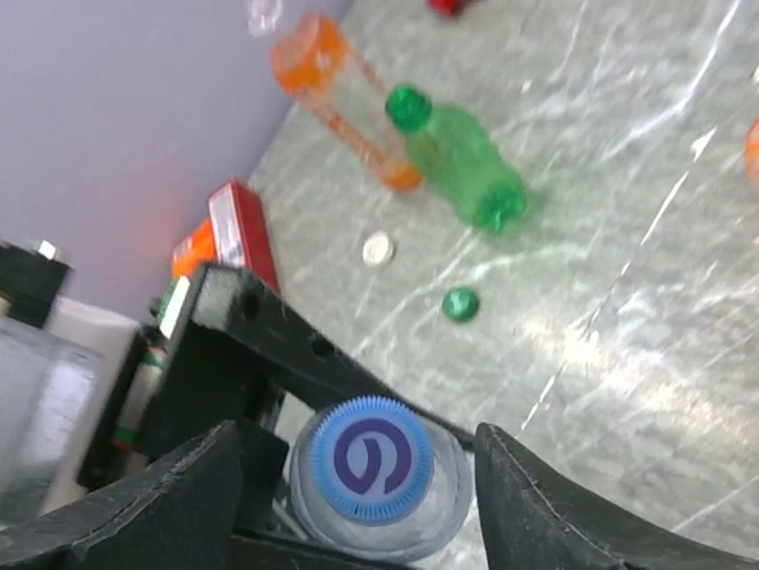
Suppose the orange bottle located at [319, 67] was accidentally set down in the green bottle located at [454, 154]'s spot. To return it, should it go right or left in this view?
Left.
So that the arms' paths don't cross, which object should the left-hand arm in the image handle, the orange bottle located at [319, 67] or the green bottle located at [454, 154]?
The orange bottle.
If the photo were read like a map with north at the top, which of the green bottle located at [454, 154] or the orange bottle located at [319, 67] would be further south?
The green bottle.
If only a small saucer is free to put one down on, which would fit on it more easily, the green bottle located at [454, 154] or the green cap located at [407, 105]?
The green cap.
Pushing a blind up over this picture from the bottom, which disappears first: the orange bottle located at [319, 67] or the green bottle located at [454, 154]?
The green bottle.
